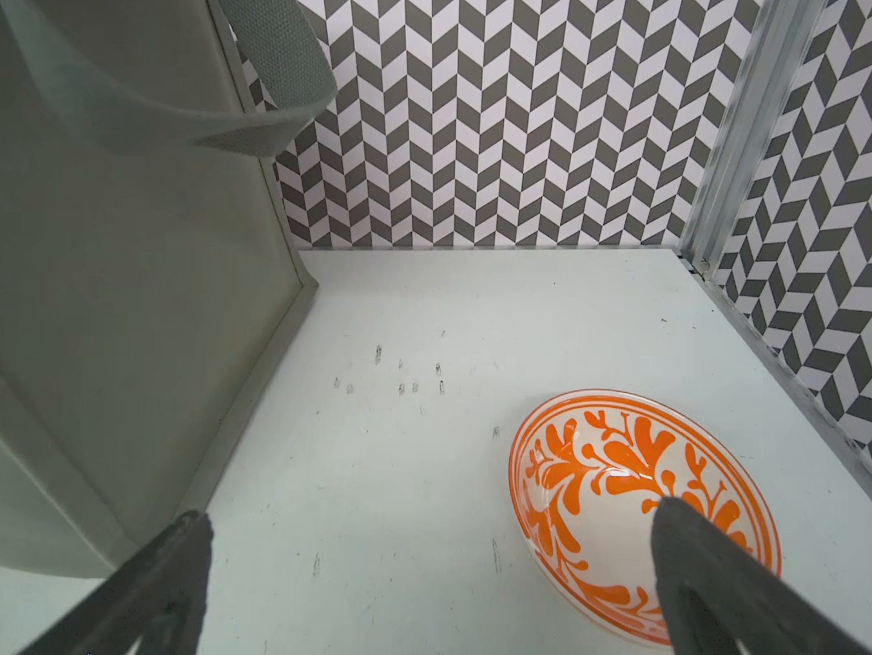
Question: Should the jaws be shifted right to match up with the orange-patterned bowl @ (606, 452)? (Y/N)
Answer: Y

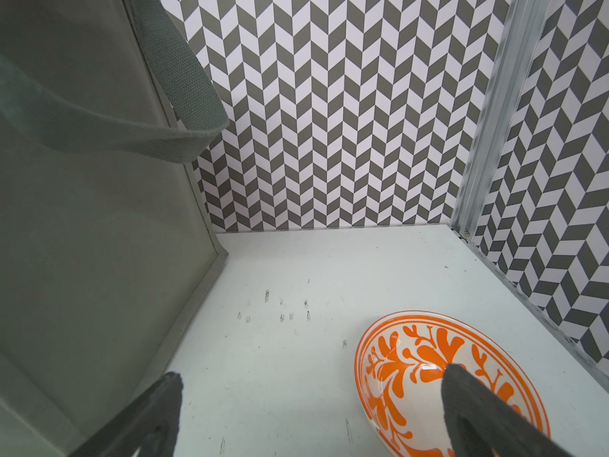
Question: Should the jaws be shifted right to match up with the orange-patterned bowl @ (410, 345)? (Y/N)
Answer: Y

